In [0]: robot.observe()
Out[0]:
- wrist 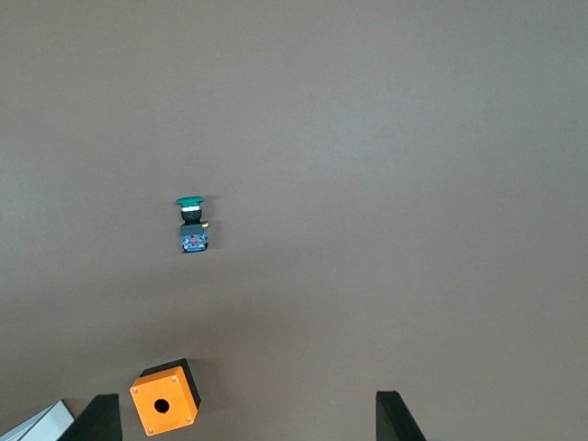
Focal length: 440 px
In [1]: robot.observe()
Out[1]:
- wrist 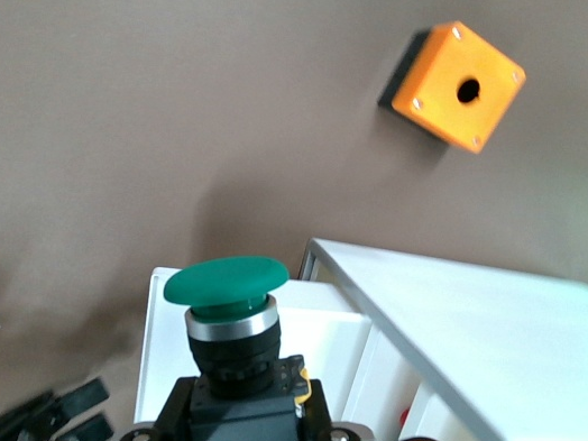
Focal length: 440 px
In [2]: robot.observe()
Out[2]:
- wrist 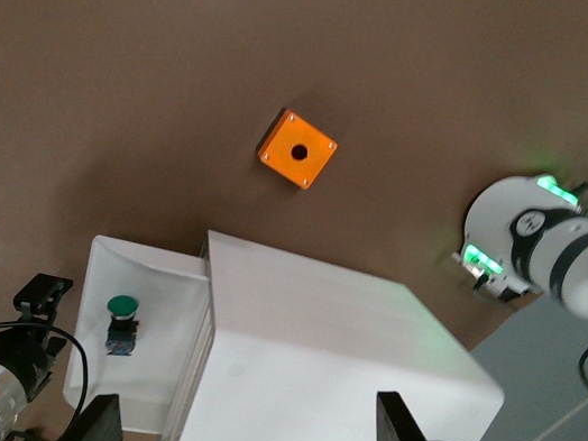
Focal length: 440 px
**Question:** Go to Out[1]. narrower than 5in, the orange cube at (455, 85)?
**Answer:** Yes.

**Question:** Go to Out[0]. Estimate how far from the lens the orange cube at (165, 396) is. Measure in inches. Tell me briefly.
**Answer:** 24.2in.

